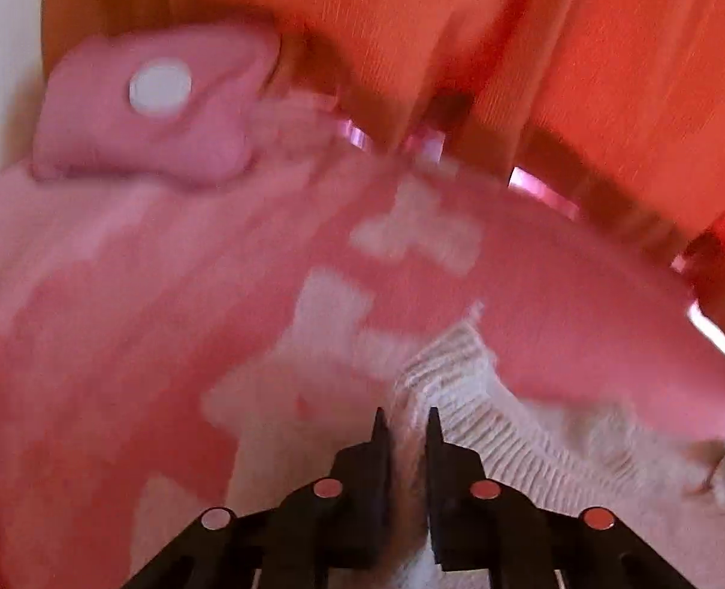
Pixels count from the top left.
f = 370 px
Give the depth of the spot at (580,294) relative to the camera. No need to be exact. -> 29 cm.
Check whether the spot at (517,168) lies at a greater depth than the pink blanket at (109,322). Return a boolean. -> True
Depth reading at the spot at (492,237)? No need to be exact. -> 31 cm.
